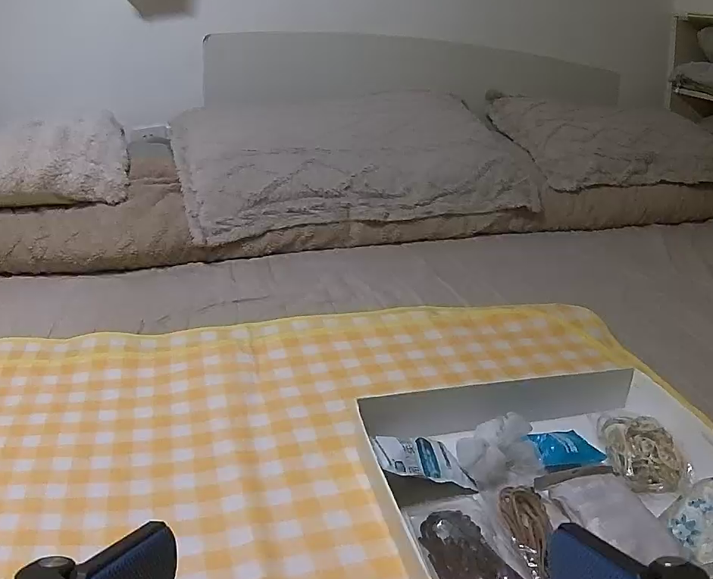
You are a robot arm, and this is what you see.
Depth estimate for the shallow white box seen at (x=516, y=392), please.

Around 52.1 cm.

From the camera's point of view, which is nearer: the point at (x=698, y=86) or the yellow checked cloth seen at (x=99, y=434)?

The yellow checked cloth seen at (x=99, y=434).

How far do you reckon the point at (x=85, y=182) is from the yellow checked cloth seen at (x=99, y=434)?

Around 59.3 cm.

